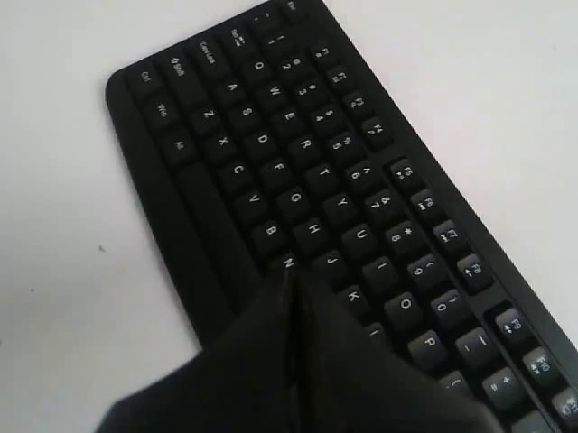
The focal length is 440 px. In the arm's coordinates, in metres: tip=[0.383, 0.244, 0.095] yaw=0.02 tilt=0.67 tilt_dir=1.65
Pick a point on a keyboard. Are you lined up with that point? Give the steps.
Keyboard: pixel (274, 158)
Spot straight below the gripper: (297, 331)
Offset right in the picture ≈ -0.013 m
Offset up in the picture ≈ 0.087 m
Picture right, in the arm's axes = (cos(yaw), sin(yaw)) = (cos(0.02), sin(0.02)) = (1.000, 0.020)
Picture up, in the arm's axes = (-sin(yaw), cos(yaw)) = (-0.020, 1.000)
Move = offset right * picture right + offset up * picture up = -0.013 * (1.000, 0.020) + 0.087 * (-0.020, 1.000) = (-0.015, 0.087) m
Goal = tip + move = (0.383, 0.244) + (-0.015, 0.087) = (0.368, 0.331) m
Distance to move = sqrt((-0.015)^2 + 0.087^2) = 0.088 m
Lined up (within 0.02 m)? 0.088 >= 0.02, so no
